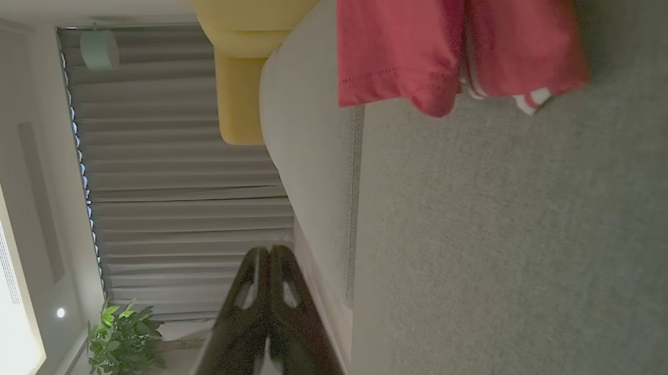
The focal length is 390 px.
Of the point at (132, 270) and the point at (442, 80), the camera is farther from the point at (132, 270).
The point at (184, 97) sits 341 cm from the camera.
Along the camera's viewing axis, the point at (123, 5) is 244 cm out.
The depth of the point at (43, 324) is 300 cm.
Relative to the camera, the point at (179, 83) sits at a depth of 337 cm.
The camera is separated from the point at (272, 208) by 382 cm.
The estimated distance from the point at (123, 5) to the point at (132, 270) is 249 cm.
